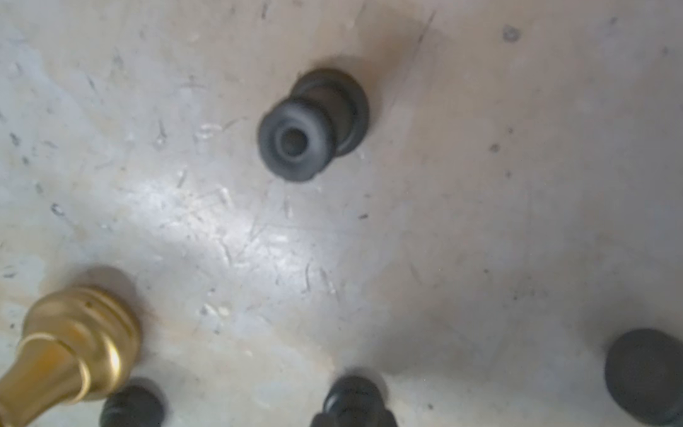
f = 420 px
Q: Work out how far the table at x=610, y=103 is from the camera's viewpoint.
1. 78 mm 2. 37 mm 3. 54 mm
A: 1
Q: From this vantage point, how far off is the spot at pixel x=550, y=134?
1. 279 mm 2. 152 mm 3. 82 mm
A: 3
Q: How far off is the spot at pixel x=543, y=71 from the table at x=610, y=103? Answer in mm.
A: 14 mm
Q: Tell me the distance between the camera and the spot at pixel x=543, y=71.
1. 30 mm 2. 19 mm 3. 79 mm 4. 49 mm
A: 3
